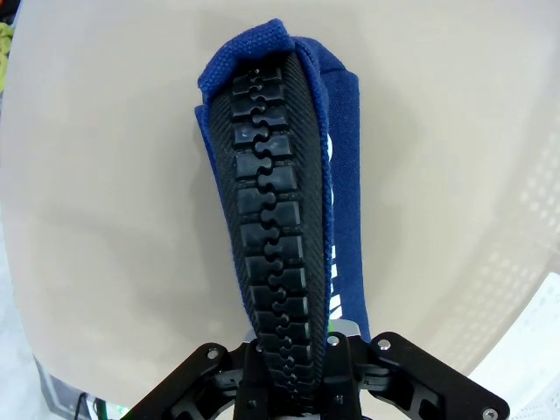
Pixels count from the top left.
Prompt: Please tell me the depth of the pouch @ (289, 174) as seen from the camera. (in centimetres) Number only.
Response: 7.0

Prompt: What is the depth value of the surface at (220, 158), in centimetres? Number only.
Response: 7.6

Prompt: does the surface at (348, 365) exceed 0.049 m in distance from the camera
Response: yes

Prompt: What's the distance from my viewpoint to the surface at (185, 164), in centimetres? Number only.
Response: 16.5

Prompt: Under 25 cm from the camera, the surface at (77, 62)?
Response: yes

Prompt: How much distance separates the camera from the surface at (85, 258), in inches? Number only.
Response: 7.5

